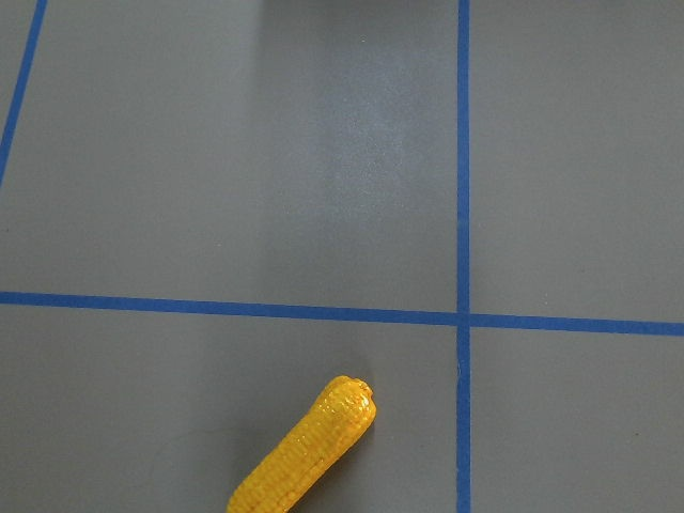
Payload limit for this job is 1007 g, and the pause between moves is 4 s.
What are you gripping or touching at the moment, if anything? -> Nothing that can be seen
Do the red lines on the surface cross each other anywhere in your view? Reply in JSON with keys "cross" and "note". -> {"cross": true, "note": "The lines are blue, not red."}
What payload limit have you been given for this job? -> 1007 g
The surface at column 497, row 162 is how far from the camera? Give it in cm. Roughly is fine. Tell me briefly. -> Roughly 41 cm from the viewpoint.
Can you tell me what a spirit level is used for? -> It is used to check whether a surface is perfectly horizontal or vertical.
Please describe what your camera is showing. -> A yellow ear of corn lies on a plain grey surface marked with crossing blue lines.
